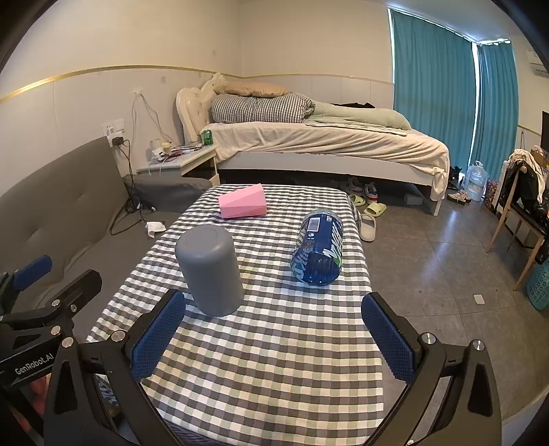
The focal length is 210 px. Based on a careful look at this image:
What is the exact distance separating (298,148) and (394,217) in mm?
866

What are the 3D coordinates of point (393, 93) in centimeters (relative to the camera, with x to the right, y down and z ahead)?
(161.7, -185.3, 208.4)

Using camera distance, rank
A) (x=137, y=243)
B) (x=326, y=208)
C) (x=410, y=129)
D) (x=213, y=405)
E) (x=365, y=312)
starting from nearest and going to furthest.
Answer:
(x=365, y=312)
(x=213, y=405)
(x=326, y=208)
(x=137, y=243)
(x=410, y=129)

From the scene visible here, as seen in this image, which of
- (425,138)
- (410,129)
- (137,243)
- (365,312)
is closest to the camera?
(365,312)

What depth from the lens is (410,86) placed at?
1.941 meters

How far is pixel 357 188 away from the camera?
1617 millimetres

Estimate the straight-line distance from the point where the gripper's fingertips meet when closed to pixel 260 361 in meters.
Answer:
0.128

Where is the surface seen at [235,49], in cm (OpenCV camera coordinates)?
(-52.8, -242.0, 203.4)

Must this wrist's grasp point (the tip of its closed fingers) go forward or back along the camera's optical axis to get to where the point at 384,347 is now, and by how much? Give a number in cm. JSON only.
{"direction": "back", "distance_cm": 5.5}

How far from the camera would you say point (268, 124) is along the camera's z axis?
1.425 metres

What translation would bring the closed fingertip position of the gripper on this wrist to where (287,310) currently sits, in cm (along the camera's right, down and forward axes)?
(1.5, 6.6, 12.7)

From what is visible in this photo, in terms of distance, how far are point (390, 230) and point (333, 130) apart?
2.542 feet

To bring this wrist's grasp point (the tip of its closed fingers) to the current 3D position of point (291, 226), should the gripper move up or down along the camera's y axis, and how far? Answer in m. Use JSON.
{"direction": "up", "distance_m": 0.044}

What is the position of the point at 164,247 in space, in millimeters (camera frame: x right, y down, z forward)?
(-215, 33, 373)

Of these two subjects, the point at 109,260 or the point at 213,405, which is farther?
the point at 109,260

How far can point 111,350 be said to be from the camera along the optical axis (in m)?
0.050

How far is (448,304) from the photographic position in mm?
722

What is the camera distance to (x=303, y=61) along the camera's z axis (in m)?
2.141

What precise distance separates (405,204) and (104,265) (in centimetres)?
202.3

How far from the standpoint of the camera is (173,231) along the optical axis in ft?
1.366

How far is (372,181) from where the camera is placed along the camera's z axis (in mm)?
1651

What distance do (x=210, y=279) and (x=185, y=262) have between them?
0.033 m

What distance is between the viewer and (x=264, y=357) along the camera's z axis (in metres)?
0.203

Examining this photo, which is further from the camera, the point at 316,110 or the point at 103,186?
the point at 316,110

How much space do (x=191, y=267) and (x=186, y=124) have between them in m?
1.613

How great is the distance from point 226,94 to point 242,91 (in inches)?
6.19

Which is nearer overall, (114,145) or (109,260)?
(109,260)
